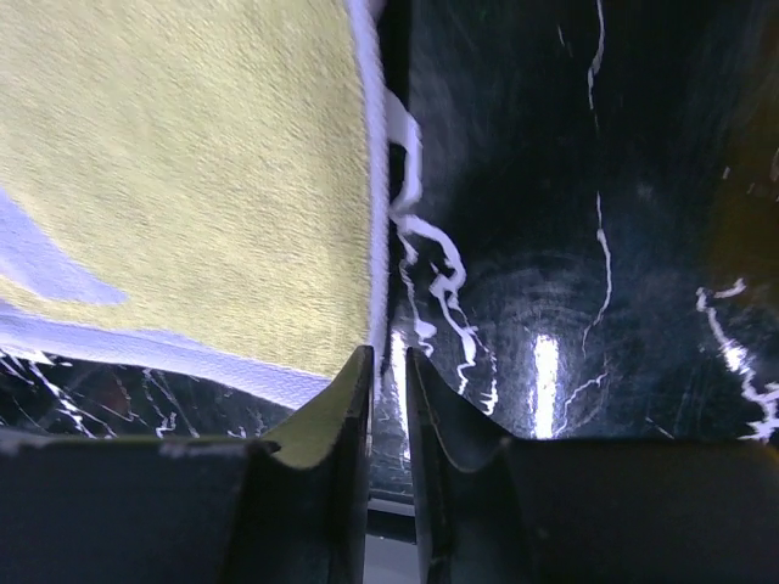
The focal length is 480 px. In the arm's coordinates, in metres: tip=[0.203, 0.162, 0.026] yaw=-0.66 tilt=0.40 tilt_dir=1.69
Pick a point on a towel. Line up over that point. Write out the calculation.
Towel: pixel (192, 146)
Where the gripper would land: (402, 329)
Offset right in the picture ≈ -0.059 m
Offset up in the picture ≈ 0.060 m
Picture right, in the arm's axes = (cos(yaw), sin(yaw)) = (cos(-0.66), sin(-0.66)) = (0.790, -0.613)
Picture up, in the arm's axes = (-sin(yaw), cos(yaw)) = (0.613, 0.790)
Move = offset right × picture right + offset up × picture up = -0.059 × (0.790, -0.613) + 0.060 × (0.613, 0.790) = (-0.010, 0.084) m
Target = tip + move = (0.203, 0.162) + (-0.010, 0.084) = (0.193, 0.246) m
Length of the move = √((-0.010)² + 0.084²) = 0.085 m
Lined up before moving (within 0.02 m)? 0.085 ≥ 0.02, so no
